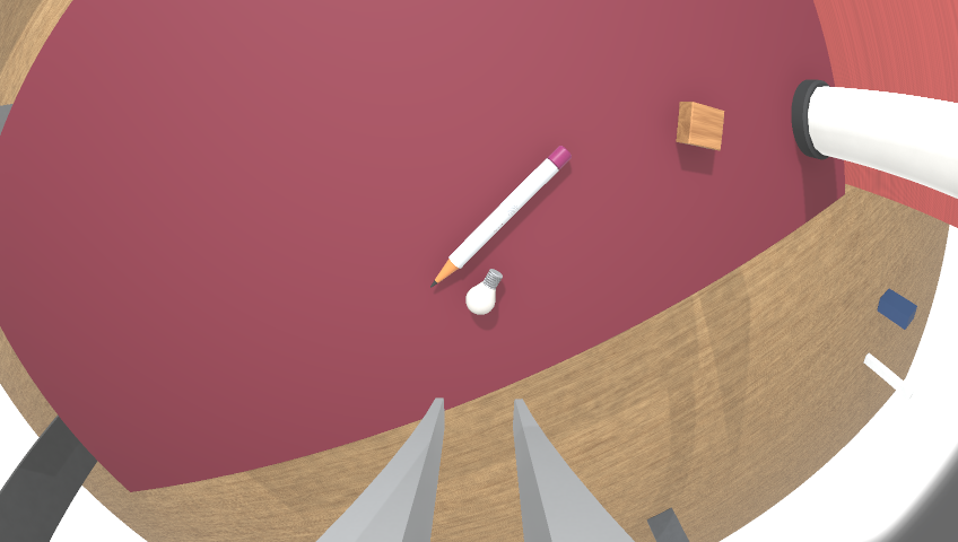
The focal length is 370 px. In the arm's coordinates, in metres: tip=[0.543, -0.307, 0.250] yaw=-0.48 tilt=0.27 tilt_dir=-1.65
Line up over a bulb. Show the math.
Bulb: pixel (484, 294)
Spot straight below the gripper: (455, 235)
Offset right in the image ~ 0.020 m
Offset up in the image ~ -0.041 m
Image right, in the arm's axes = (cos(yaw), sin(yaw)) = (cos(-0.48), sin(-0.48)) = (0.887, -0.462)
Image up, in the arm's axes = (-sin(yaw), cos(yaw)) = (0.462, 0.887)
Move = offset right * image right + offset up * image up = 0.020 * (0.887, -0.462) + (-0.041) * (0.462, 0.887) = (-0.001, -0.046) m
Goal = tip + move = (0.543, -0.307) + (-0.001, -0.046) = (0.542, -0.353) m
Length of the move = sqrt((-0.001)**2 + (-0.046)**2) = 0.046 m
Lined up before moving (within 0.02 m)? 0.046 >= 0.02, so no
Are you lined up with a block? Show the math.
Block: pixel (699, 125)
Spot straight below the gripper: (455, 235)
Offset right in the image ~ 0.195 m
Offset up in the image ~ 0.099 m
Image right, in the arm's axes = (cos(yaw), sin(yaw)) = (cos(-0.48), sin(-0.48)) = (0.887, -0.462)
Image up, in the arm's axes = (-sin(yaw), cos(yaw)) = (0.462, 0.887)
Move = offset right * image right + offset up * image up = 0.195 * (0.887, -0.462) + 0.099 * (0.462, 0.887) = (0.219, -0.002) m
Goal = tip + move = (0.543, -0.307) + (0.219, -0.002) = (0.762, -0.309) m
Length of the move = sqrt(0.219**2 + (-0.002)**2) = 0.219 m
Lined up (within 0.02 m)? 0.219 >= 0.02, so no
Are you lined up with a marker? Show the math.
Marker: pixel (504, 211)
Spot straight below the gripper: (455, 235)
Offset right in the image ~ 0.036 m
Offset up in the image ~ 0.022 m
Image right, in the arm's axes = (cos(yaw), sin(yaw)) = (cos(-0.48), sin(-0.48)) = (0.887, -0.462)
Image up, in the arm's axes = (-sin(yaw), cos(yaw)) = (0.462, 0.887)
Move = offset right * image right + offset up * image up = 0.036 * (0.887, -0.462) + 0.022 * (0.462, 0.887) = (0.042, 0.003) m
Goal = tip + move = (0.543, -0.307) + (0.042, 0.003) = (0.585, -0.304) m
Length of the move = sqrt(0.042**2 + 0.003**2) = 0.042 m
Lined up (within 0.02 m)? 0.042 >= 0.02, so no
